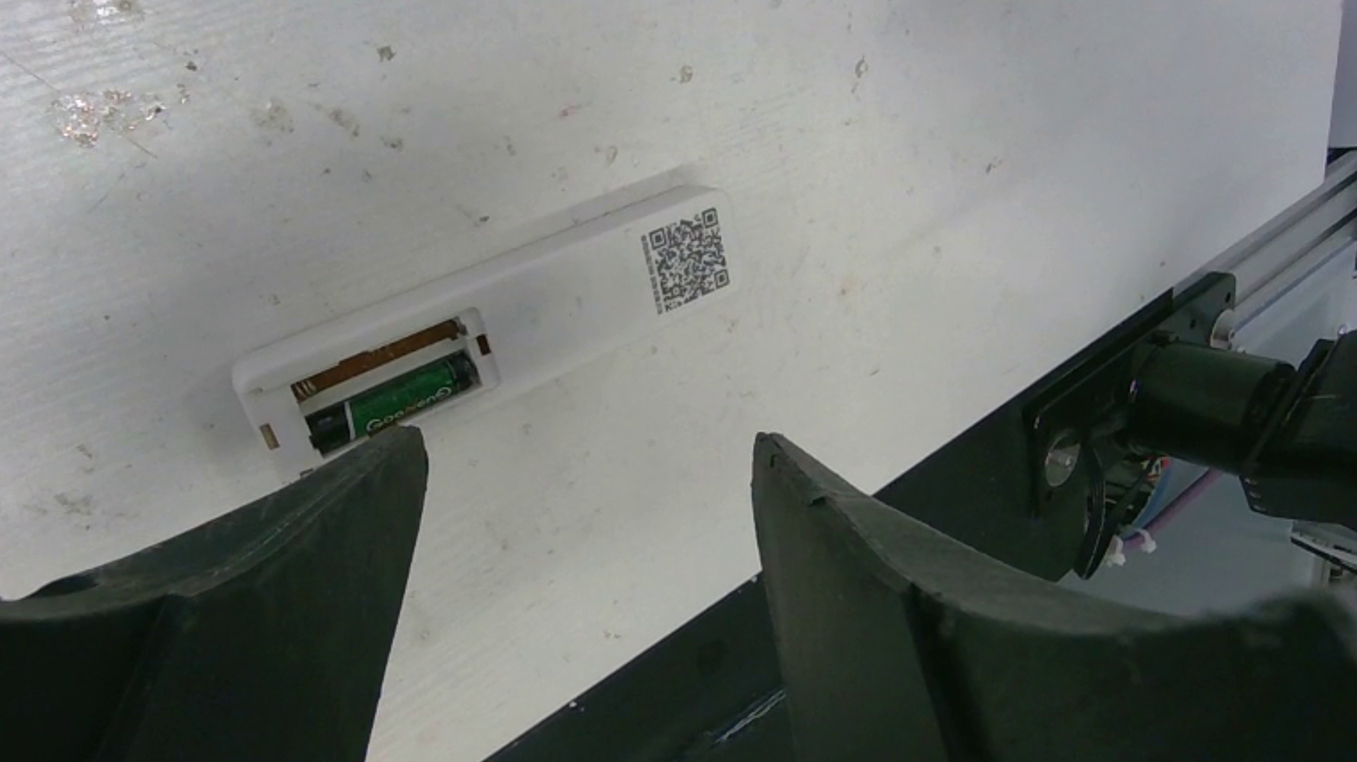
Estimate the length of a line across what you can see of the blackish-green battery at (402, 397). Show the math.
True size ~ 4.4 cm
Opposite edges: (311, 437), (474, 367)
Apparent size = sqrt((474 - 311)**2 + (437 - 367)**2) = 177 px
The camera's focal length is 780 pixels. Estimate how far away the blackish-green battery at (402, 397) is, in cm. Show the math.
Distance = focal length * true size / apparent size = 780 * 4.4 / 177 = 19.4 cm
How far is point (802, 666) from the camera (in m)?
0.108
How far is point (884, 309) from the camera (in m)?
0.315
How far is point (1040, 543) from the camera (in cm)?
42.0
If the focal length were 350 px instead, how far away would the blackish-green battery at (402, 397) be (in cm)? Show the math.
Distance = focal length * true size / apparent size = 350 * 4.4 / 177 = 8.7 cm
